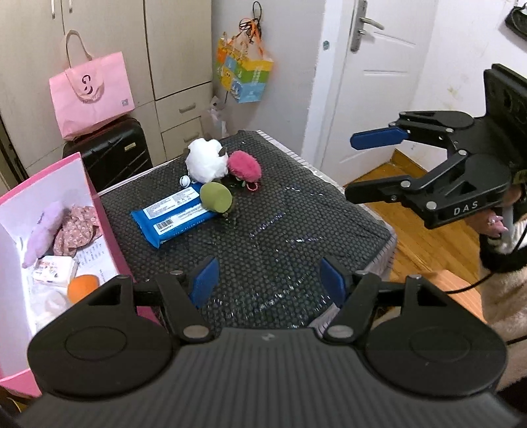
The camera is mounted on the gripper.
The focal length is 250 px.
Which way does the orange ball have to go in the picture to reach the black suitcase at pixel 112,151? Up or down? Up
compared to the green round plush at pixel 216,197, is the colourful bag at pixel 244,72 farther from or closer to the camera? Farther
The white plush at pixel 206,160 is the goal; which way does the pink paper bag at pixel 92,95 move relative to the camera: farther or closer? Closer
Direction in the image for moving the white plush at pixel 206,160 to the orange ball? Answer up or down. Down
